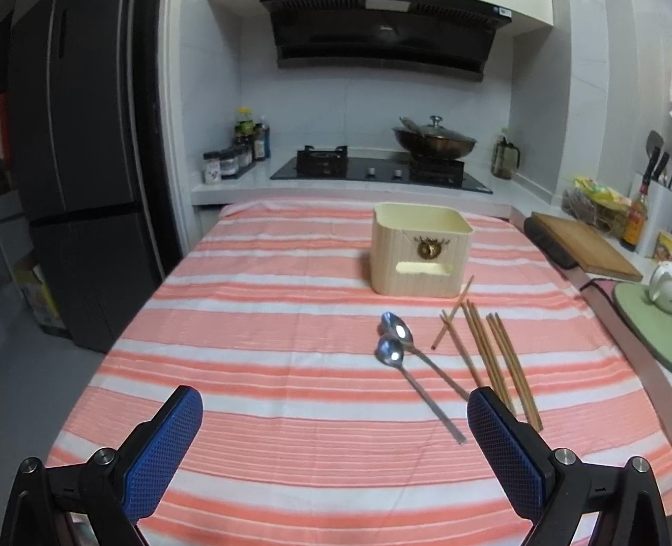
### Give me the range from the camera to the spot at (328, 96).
about 126.2cm

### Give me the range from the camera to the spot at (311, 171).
about 106.8cm

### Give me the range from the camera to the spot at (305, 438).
about 29.6cm

